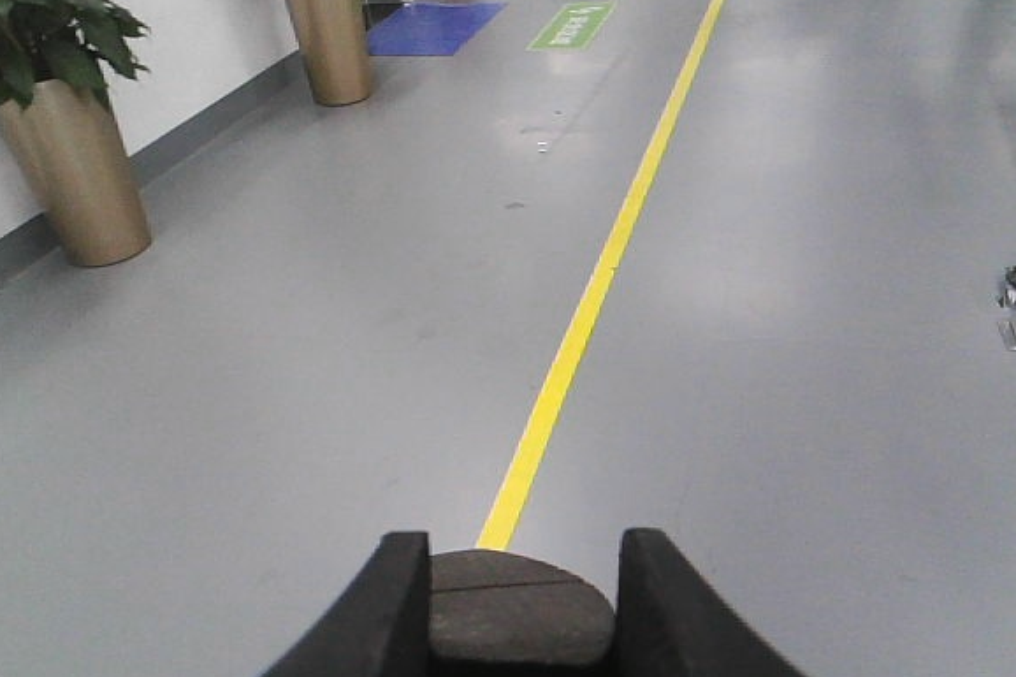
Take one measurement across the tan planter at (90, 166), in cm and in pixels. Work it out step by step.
Real span: about 23.4 cm
Opposite edges: (35, 195), (123, 150)
Span in the image = sqrt((123 - 35)^2 + (195 - 150)^2) = 99 px
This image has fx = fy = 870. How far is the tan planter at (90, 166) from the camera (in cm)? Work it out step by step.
Depth = focal length * real span / span in the image = 870 * 23.4 / 99 = 205.6 cm
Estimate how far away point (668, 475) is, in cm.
159.0
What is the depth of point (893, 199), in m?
2.376
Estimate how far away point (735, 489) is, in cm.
154.8
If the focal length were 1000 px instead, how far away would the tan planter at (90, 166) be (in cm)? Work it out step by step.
Depth = focal length * real span / span in the image = 1000 * 23.4 / 99 = 236.4 cm
